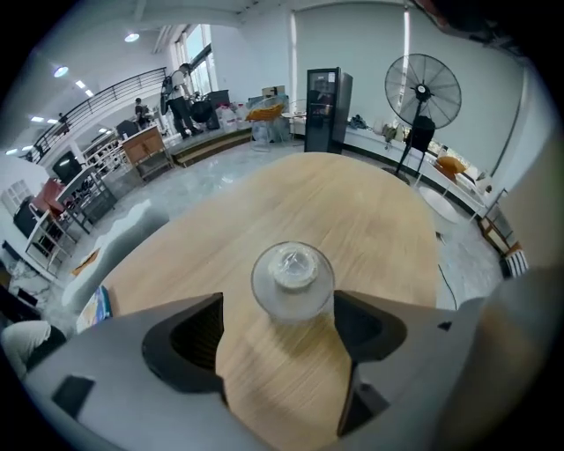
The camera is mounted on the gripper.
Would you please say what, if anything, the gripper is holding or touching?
It doesn't clearly appear to be holding anything, though a clear round object is right between its fingertips and may be touching them.

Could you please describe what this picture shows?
A wide-angle view from a gripper shows a clear round object on a light wooden table in a bright, spacious room, with a large black fan, a tall dark cabinet and a railed upper level in the background.

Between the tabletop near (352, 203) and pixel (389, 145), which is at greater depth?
Pixel (389, 145).

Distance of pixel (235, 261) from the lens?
0.19 metres.

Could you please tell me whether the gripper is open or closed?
It is open.

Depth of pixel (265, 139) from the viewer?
2.26 metres.

